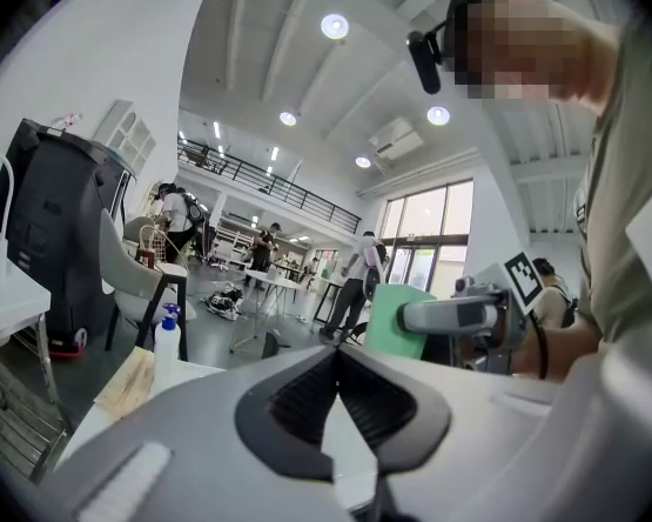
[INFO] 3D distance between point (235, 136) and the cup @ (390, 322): 7.7 m
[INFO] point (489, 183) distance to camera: 2.9 m
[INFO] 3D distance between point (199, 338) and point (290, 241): 5.5 m
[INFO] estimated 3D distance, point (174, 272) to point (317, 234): 5.6 m
